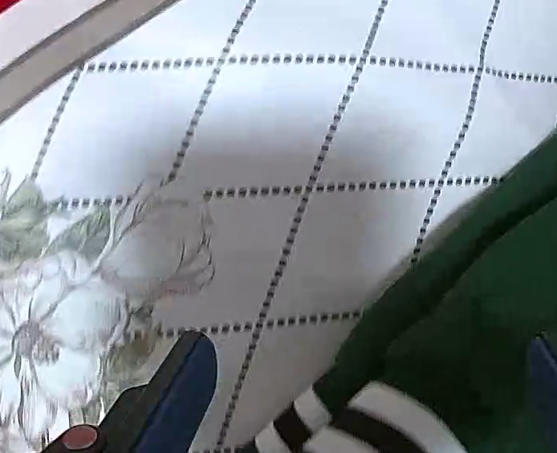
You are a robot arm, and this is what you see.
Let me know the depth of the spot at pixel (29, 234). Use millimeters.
190
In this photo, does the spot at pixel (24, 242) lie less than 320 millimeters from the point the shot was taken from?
yes
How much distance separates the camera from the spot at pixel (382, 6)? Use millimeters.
204
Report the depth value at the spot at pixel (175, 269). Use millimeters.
198
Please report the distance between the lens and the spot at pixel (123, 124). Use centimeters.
19.3
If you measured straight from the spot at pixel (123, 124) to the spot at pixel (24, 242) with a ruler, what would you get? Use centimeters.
6.6
